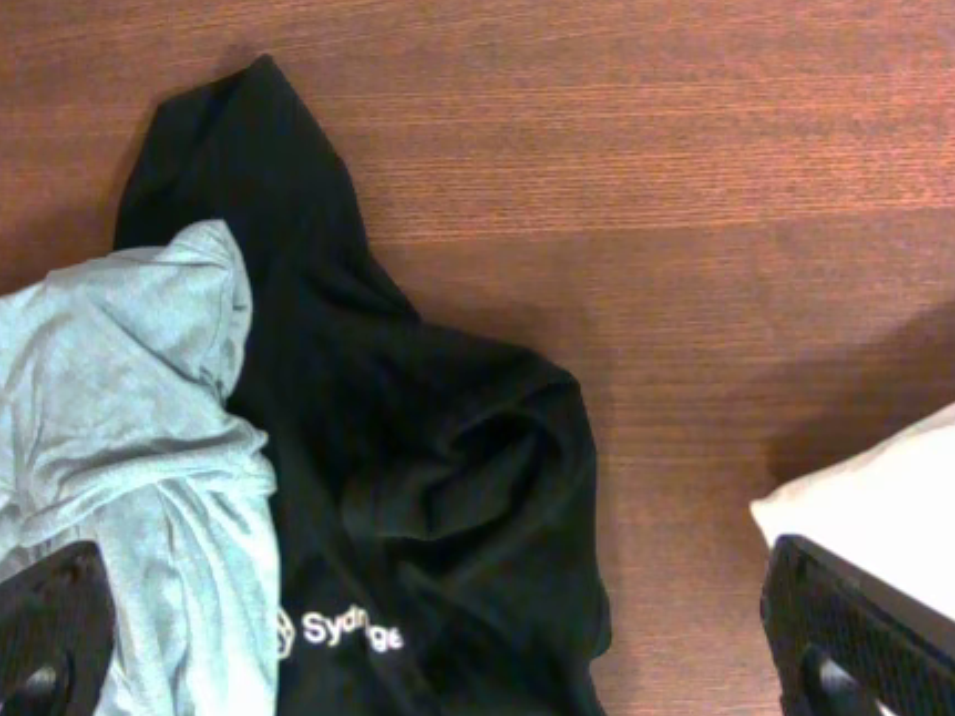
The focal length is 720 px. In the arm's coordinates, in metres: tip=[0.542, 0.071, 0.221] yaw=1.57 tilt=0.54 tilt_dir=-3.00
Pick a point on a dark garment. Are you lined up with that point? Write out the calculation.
Dark garment: pixel (424, 420)
Going straight down, the gripper lands at: (479, 448)
Error right in the picture: about -0.024 m
Error up in the picture: about 0.010 m
Picture right, in the arm's axes = (cos(yaw), sin(yaw)) = (cos(1.57), sin(1.57)) = (0.001, 1.000)
Picture up, in the arm's axes = (-sin(yaw), cos(yaw)) = (-1.000, 0.001)
Move = error right * picture right + error up * picture up = -0.024 * (0.001, 1.000) + 0.010 * (-1.000, 0.001) = (-0.010, -0.024) m
Goal = tip + move = (0.542, 0.071) + (-0.010, -0.024) = (0.532, 0.047) m
Length of the move = sqrt((-0.010)^2 + (-0.024)^2) = 0.026 m
Lined up (within 0.02 m)? 0.026 >= 0.02, so no
